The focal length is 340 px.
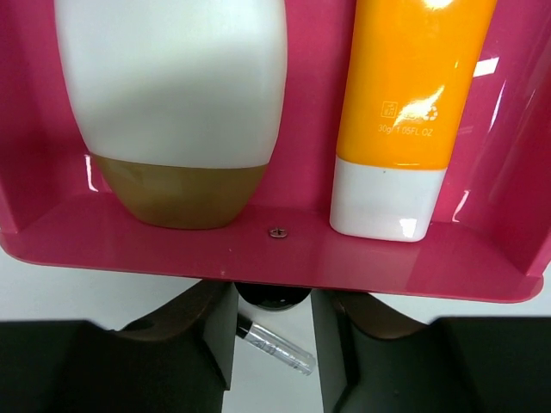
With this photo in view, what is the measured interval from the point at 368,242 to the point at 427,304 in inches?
6.34

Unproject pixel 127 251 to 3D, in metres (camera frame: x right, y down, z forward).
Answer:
(-0.047, 0.012, 0.103)

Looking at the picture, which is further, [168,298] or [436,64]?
[168,298]

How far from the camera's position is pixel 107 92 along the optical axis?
87 millimetres

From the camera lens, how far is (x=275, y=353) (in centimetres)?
24.7

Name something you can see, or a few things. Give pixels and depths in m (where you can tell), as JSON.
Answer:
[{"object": "white bottle", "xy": [172, 95], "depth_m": 0.087}, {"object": "clear-capped stick", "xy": [278, 348]}, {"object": "pink drawer", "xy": [275, 255], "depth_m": 0.106}, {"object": "orange white-capped tube", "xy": [405, 113], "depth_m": 0.095}]

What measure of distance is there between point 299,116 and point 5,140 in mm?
87

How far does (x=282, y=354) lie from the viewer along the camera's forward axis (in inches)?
9.75

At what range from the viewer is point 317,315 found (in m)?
0.127

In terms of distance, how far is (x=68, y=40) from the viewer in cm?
8.3

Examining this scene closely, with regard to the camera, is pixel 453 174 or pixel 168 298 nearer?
pixel 453 174

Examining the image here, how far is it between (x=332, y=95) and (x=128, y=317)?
0.225 m

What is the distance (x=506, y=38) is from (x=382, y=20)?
0.046 m

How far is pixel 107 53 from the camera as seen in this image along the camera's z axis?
0.083 metres

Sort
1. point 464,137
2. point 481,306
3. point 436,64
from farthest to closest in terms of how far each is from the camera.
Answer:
1. point 481,306
2. point 464,137
3. point 436,64

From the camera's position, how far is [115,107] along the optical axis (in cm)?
8.9

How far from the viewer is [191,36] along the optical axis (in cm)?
8.0

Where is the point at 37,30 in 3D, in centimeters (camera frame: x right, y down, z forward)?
(-7.1, -5.2, 9.7)
